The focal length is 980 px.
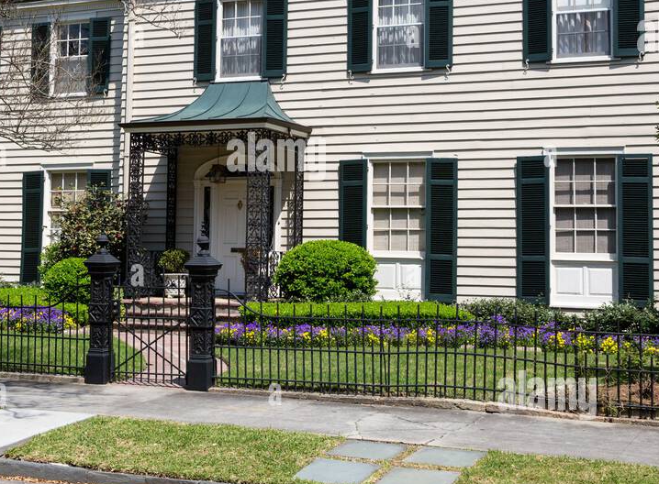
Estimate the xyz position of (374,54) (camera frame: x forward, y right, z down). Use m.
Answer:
(18.98, 0.86, -3.63)

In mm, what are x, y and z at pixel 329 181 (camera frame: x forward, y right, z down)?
(19322, -13, -1201)

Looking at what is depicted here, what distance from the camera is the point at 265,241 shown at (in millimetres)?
18572

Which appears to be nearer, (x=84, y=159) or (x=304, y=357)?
(x=304, y=357)

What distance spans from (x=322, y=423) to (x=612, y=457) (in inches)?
120

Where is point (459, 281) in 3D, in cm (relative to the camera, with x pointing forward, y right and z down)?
(1823, 237, 72)

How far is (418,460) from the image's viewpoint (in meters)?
9.08

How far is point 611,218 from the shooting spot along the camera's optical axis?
1735cm

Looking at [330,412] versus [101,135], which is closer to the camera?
[330,412]

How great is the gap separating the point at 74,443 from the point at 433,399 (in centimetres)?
424

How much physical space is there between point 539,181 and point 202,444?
10111mm

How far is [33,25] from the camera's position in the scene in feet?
72.1

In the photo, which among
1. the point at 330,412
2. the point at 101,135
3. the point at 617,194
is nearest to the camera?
the point at 330,412

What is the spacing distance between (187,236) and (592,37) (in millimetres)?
8901

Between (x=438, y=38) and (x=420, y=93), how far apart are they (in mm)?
1074

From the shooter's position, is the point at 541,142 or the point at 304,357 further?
the point at 541,142

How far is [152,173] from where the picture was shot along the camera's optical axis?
2072cm

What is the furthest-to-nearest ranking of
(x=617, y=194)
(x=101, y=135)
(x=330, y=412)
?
1. (x=101, y=135)
2. (x=617, y=194)
3. (x=330, y=412)

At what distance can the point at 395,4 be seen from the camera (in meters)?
19.1

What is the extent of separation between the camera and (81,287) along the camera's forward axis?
18.4 meters

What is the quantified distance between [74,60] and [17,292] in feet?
18.9

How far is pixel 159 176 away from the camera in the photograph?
20.7 m

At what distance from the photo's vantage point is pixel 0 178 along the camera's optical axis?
22528mm
